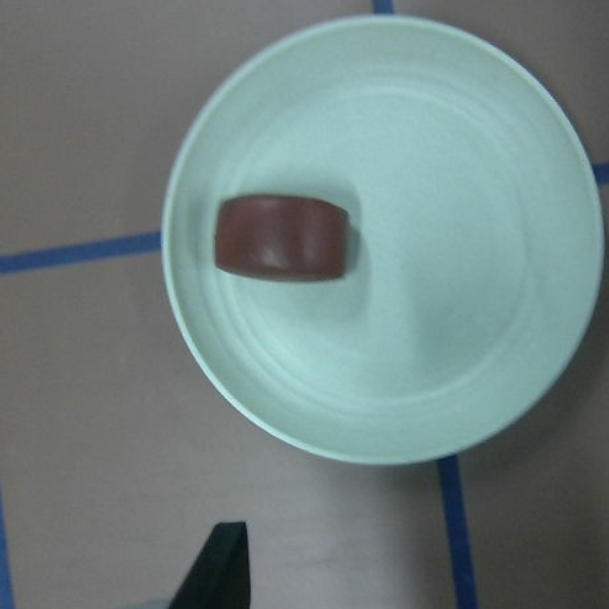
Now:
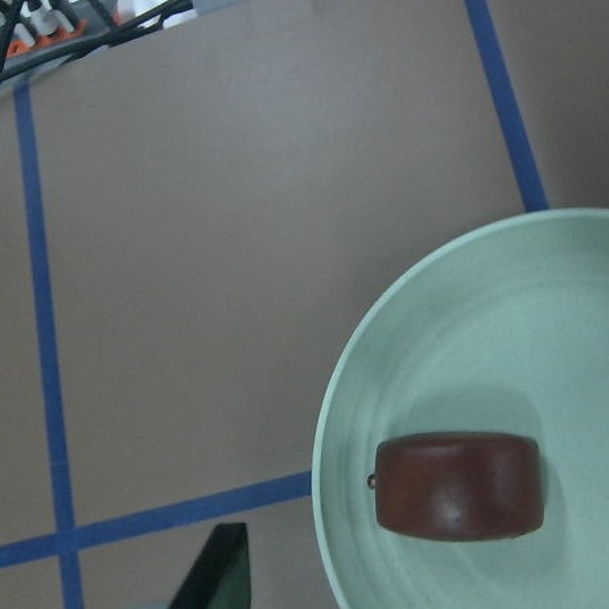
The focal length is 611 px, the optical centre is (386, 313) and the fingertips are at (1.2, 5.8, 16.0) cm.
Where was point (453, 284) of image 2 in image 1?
[300, 77]
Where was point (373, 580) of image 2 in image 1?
[210, 312]
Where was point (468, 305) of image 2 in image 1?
[311, 98]
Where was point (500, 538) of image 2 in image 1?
[306, 279]
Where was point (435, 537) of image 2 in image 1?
[256, 273]
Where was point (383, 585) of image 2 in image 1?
[220, 318]
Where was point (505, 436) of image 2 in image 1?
[321, 201]
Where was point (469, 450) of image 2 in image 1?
[286, 204]
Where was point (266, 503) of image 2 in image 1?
[135, 252]
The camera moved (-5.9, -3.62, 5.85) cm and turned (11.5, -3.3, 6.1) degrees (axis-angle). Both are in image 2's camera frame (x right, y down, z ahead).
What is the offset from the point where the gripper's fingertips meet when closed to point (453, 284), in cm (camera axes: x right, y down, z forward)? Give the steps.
Match in image 1: (300, 77)
Lens distortion: small
With the camera's turn undone = (300, 77) rotated by (-11.5, 3.3, -6.1) degrees = (322, 218)
Disparity in x = 322 - 453 = -131 px
Pixels from centre = 322 - 386 = -64 px
Depth = (focal length · move right - pixels from centre · move ahead) / disparity = (611 · (-5.9) - (-64) · 5.85) / (-131) = (-3604.9 - (-374.4)) / (-131) = -3230.5 / (-131) = 24.7 cm
Right of the camera = (x - centre x) · depth / focal length = (453 - 386) · 24.7 / 611 = 2.7 cm
Down from the camera = (y - centre y) · depth / focal length = (284 - 313) · 24.7 / 611 = -1.2 cm
Offset = (right, down, depth) - fingertips = (2.7, -1.2, 24.7) - (1.2, 5.8, 16.0) = (1.5, -7.0, 8.7) cm
Would the fingertips close on that exact spot? no
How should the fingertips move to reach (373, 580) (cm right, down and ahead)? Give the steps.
Match in image 1: (210, 312)
Lens distortion: small
With the camera's turn undone = (210, 312) rotated by (-11.5, 3.3, -6.1) degrees = (251, 452)
Disparity in y = 452 - 580 = -128 px
Pixels from centre = 452 - 313 = 139 px
Depth = (focal length · move down - pixels from centre · move ahead) / disparity = (611 · (-3.62) - 139 · 5.85) / (-128) = (-2211.82 - 813.15) / (-128) = -3024.97 / (-128) = 23.6 cm
Right of the camera = (x - centre x) · depth / focal length = (373 - 386) · 23.6 / 611 = -0.5 cm
Down from the camera = (y - centre y) · depth / focal length = (580 - 313) · 23.6 / 611 = 10.3 cm
Offset = (right, down, depth) - fingertips = (-0.5, 10.3, 23.6) - (1.2, 5.8, 16.0) = (-1.7, 4.5, 7.6) cm
Would the fingertips close on that exact spot? no
